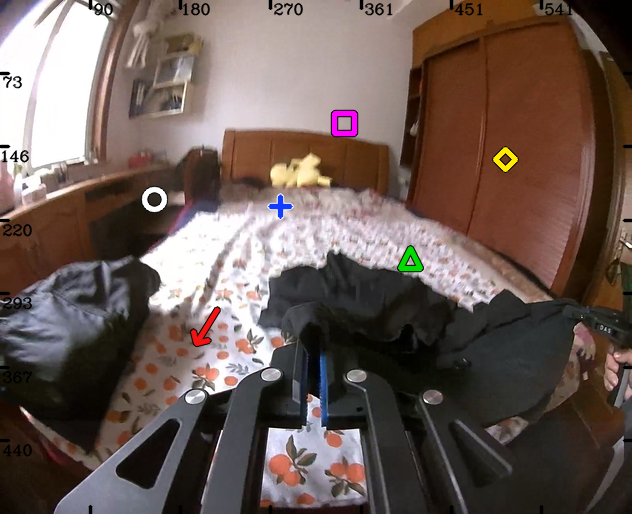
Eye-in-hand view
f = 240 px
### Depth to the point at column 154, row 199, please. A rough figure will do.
about 143 cm

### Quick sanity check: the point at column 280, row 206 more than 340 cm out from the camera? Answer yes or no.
no

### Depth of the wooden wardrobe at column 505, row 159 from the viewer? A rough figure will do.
about 86 cm

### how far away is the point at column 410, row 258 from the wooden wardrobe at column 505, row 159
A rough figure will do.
about 81 cm

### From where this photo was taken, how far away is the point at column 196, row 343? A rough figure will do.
about 38 cm

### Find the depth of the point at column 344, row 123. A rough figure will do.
about 192 cm

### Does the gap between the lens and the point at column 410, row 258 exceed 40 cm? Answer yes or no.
yes

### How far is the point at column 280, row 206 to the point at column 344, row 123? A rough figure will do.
about 113 cm

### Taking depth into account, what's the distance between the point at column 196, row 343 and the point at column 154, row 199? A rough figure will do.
about 154 cm

